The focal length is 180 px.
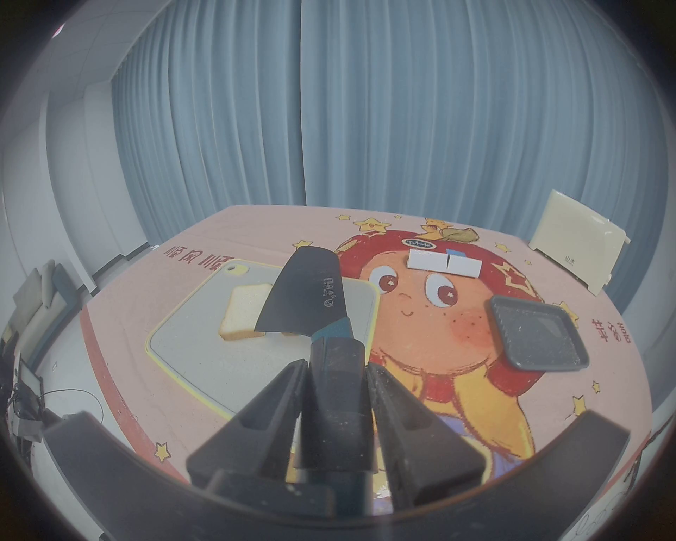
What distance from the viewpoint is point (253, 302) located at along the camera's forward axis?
0.644 feet

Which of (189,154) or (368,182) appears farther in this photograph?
(189,154)

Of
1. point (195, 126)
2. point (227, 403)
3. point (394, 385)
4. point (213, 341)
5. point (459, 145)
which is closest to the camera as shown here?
point (394, 385)

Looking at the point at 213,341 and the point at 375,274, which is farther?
the point at 375,274

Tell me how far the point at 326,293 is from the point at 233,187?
4.658 ft

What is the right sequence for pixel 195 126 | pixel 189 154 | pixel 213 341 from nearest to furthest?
pixel 213 341
pixel 195 126
pixel 189 154

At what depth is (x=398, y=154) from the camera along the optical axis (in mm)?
771

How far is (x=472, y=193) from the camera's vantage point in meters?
0.754

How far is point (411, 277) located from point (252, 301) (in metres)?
0.212

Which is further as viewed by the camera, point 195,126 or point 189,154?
point 189,154

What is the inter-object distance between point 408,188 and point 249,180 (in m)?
0.994

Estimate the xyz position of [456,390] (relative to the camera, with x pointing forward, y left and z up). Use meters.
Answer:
(0.126, -0.105, -0.107)

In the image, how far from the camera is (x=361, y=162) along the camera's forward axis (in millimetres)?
870

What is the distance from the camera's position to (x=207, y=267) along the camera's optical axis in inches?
11.10

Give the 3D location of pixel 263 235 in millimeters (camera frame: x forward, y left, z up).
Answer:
(376, 162, 75)

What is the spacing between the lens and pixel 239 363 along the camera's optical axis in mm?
149

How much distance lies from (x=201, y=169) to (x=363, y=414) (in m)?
1.747

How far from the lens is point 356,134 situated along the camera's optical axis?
2.550ft

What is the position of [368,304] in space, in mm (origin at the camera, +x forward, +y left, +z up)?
(210, -35, -40)

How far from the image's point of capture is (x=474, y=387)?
12.4cm

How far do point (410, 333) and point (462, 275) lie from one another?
0.486ft

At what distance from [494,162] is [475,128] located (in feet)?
0.632

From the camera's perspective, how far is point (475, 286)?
23.3 centimetres
